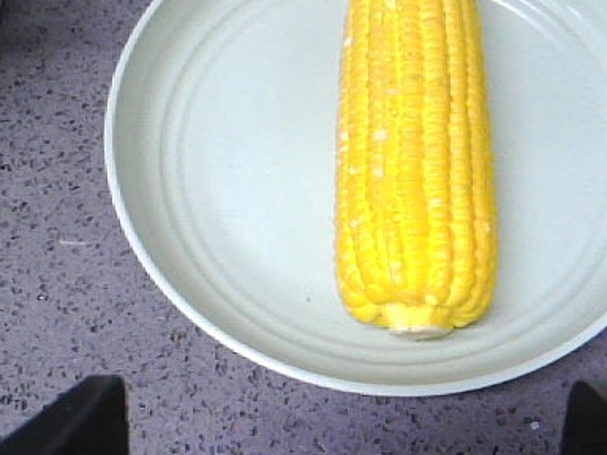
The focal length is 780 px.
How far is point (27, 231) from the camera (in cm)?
27.4
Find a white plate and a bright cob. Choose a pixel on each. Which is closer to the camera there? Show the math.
White plate: pixel (220, 108), depth ≈ 28.6 cm
Bright cob: pixel (413, 179), depth ≈ 22.9 cm
Comparison: 22.9 < 28.6
Closer: bright cob
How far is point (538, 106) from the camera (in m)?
0.29
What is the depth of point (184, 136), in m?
0.28
